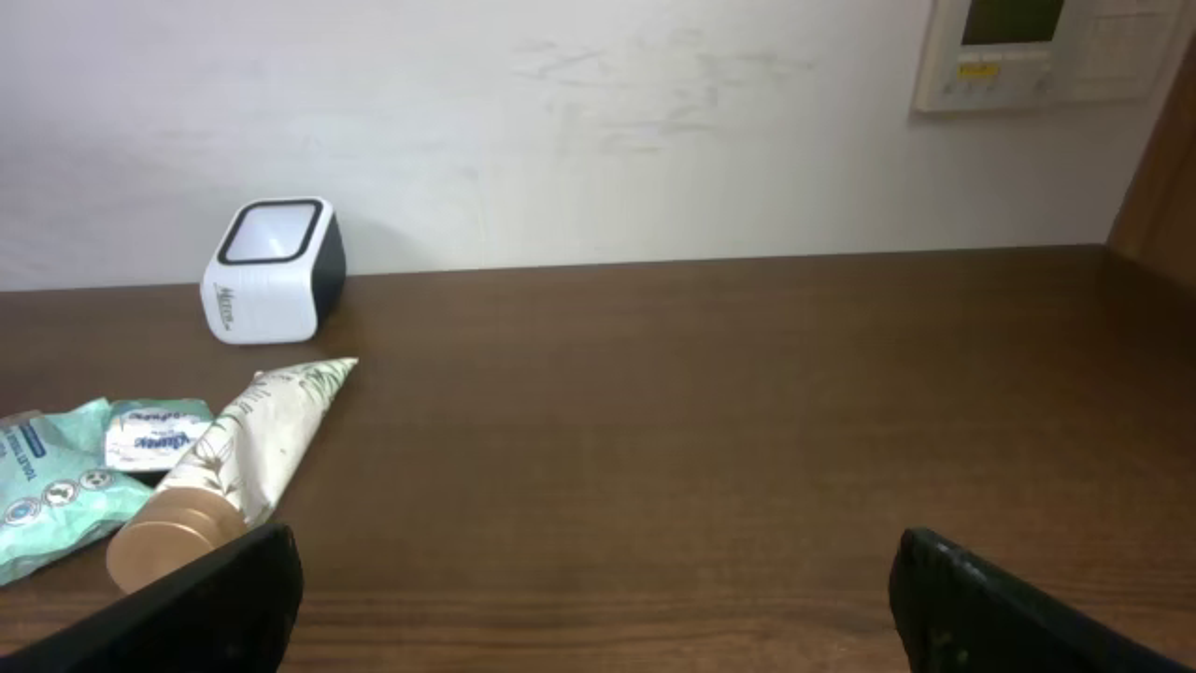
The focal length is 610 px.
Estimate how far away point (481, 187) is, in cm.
59.3
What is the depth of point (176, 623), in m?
0.068
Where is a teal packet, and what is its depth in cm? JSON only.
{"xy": [68, 501], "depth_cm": 29.8}
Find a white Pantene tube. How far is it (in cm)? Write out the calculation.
Location: (221, 488)
Endpoints: (200, 440), (276, 506)
Apparent size = √((276 − 200)² + (506 − 440)²) = 101 px
Real size ≈ 5.4 cm
Distance = focal length × real size / apparent size = 610 × 5.4 / 101 = 32.6 cm
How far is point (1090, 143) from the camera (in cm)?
59.1
